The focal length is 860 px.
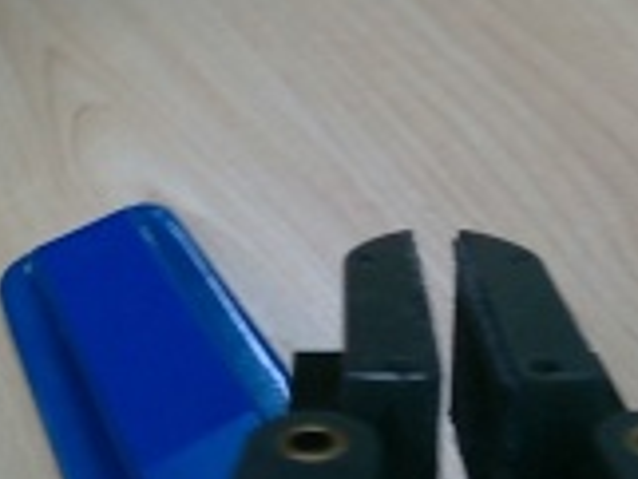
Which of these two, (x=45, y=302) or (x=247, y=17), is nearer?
(x=45, y=302)

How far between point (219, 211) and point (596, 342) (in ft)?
0.346

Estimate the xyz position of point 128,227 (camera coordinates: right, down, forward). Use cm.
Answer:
(-4.4, -0.3, 20.2)

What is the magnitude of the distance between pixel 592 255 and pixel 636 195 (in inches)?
0.99

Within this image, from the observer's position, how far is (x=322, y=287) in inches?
8.79

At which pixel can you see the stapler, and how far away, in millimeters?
[136,370], 178 millimeters

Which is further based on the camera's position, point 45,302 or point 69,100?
point 69,100

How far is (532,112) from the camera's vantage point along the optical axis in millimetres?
254

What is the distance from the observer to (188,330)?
18.3 centimetres

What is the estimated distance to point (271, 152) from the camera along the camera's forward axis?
0.251 metres

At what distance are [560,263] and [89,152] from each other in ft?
0.451

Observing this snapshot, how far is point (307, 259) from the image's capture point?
0.228 meters

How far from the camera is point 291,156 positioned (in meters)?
0.250

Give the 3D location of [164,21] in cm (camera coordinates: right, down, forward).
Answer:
(-5.0, -7.2, 28.7)

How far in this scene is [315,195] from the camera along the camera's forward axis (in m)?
0.241

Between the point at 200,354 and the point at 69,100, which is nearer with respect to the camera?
the point at 200,354

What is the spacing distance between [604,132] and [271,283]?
0.353ft

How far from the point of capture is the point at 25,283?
0.211m
